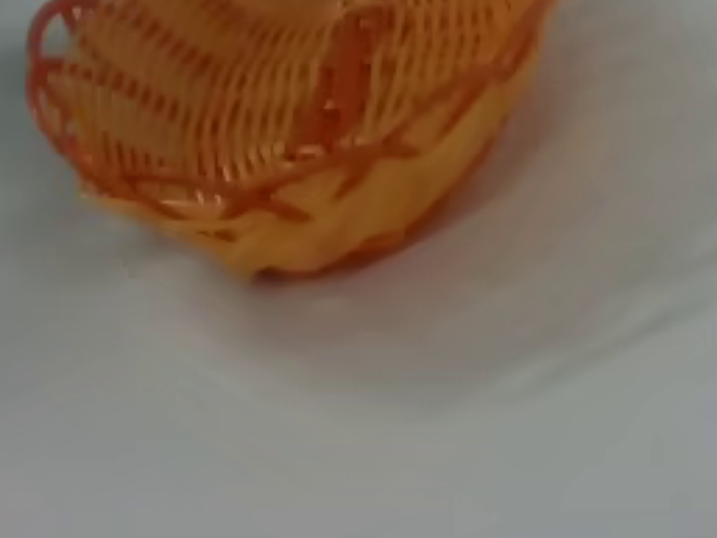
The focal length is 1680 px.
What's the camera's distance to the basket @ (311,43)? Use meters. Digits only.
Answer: 0.453
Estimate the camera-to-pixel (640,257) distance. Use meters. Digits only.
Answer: 0.368
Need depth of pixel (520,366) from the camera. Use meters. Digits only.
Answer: 0.350
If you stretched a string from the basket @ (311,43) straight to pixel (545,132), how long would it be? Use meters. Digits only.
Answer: 0.075
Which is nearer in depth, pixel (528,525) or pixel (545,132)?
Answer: pixel (528,525)
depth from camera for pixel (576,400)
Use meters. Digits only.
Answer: 0.337
